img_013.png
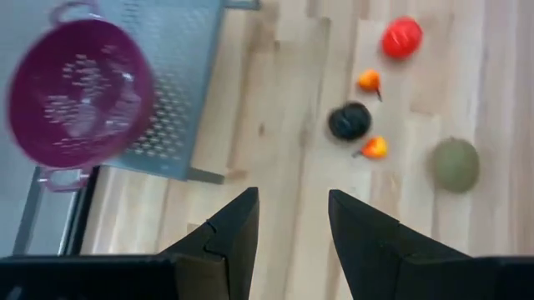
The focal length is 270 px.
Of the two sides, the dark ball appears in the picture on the right.
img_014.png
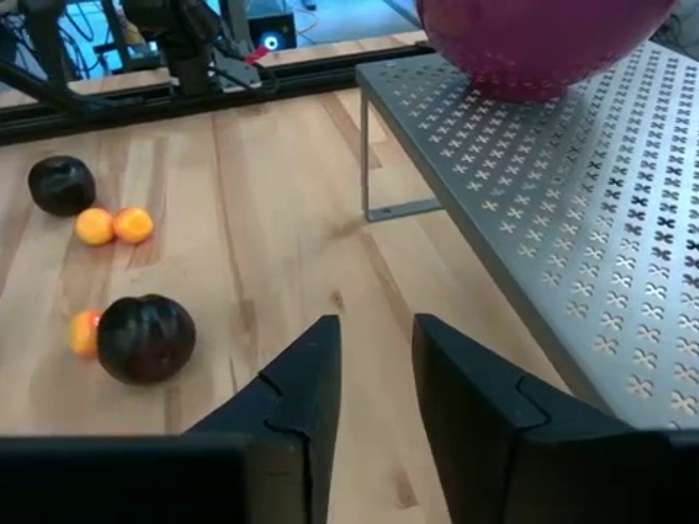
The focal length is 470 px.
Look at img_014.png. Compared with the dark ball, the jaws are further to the right in the image.
